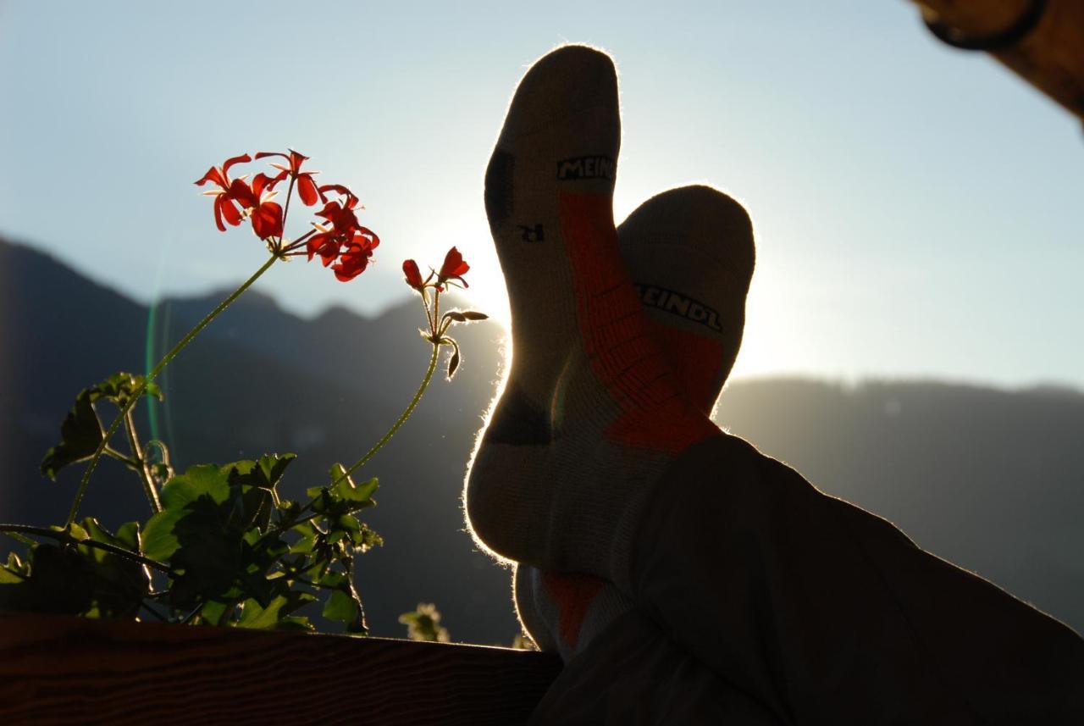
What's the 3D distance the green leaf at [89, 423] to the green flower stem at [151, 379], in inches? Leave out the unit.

1.6

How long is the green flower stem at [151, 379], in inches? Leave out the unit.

5.5

